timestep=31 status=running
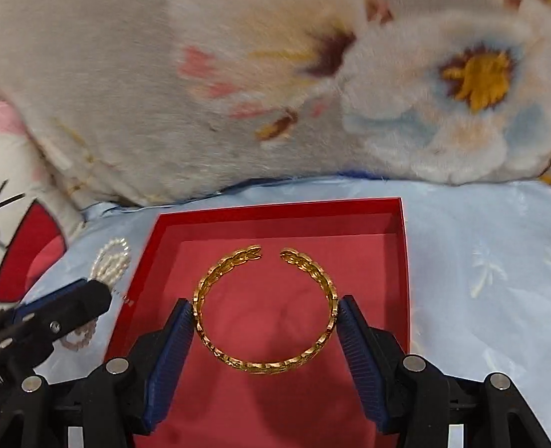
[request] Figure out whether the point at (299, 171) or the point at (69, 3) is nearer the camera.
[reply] point at (69, 3)
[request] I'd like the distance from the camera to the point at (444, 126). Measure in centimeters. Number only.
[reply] 24.0
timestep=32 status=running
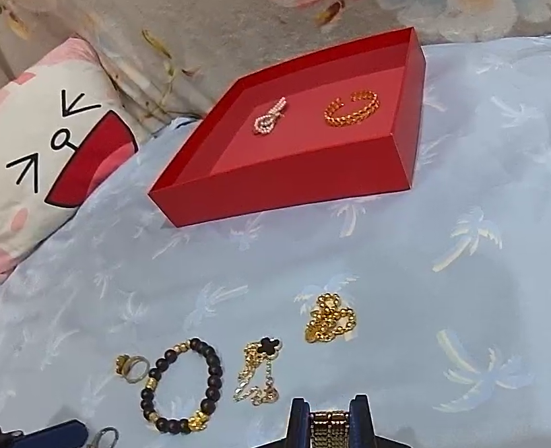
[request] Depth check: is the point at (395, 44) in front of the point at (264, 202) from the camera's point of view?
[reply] no
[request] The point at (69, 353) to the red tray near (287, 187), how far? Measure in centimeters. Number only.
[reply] 23.3
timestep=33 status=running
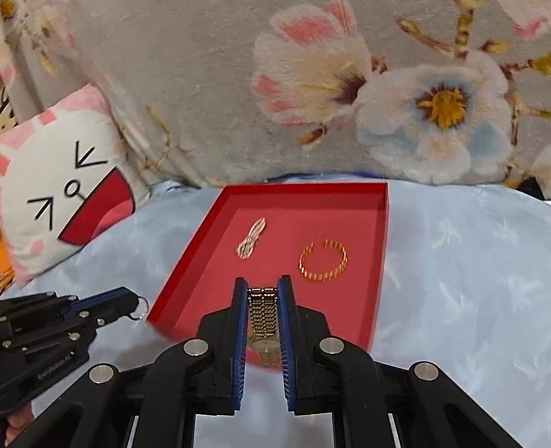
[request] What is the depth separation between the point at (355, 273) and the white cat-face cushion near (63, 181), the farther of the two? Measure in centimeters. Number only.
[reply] 14.5
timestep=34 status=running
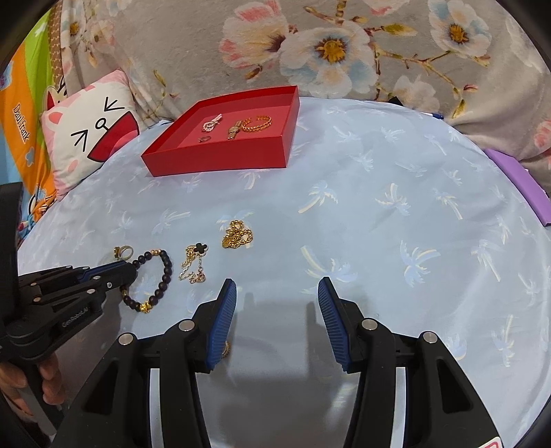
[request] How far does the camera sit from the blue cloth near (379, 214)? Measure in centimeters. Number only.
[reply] 19.8
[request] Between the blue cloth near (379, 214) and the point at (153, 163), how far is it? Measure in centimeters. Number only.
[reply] 33.3
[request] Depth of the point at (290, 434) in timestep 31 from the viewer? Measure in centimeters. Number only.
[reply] 19.2
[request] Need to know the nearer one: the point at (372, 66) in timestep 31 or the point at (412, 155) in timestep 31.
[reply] point at (372, 66) in timestep 31
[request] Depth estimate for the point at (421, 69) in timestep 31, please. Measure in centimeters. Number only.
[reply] 19.9
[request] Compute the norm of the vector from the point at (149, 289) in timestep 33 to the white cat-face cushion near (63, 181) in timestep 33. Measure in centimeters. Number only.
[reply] 29.7
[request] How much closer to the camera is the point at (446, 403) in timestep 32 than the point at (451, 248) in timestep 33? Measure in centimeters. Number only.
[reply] 16.9
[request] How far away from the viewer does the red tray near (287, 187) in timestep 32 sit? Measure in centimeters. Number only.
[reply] 33.2
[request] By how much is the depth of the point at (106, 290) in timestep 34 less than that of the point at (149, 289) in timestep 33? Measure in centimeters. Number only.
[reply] 29.9
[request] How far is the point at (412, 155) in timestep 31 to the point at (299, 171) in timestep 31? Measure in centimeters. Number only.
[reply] 12.8
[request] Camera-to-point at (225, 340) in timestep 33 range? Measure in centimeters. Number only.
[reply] 8.3
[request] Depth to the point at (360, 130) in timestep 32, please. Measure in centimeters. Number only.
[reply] 38.7
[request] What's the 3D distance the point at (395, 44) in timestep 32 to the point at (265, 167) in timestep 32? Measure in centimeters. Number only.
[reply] 24.8
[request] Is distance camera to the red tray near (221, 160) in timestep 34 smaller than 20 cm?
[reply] no
